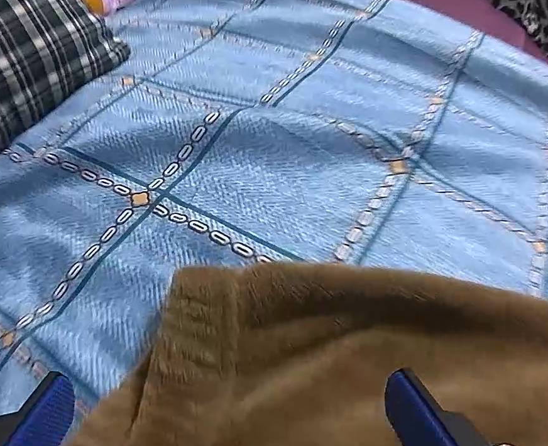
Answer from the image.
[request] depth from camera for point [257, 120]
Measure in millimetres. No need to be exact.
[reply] 272 mm
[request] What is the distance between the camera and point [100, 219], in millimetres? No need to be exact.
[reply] 232 mm
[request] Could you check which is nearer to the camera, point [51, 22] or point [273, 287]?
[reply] point [273, 287]
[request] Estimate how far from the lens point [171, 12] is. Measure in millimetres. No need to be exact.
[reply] 425 mm
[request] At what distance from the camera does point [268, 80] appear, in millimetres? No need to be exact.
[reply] 333 mm
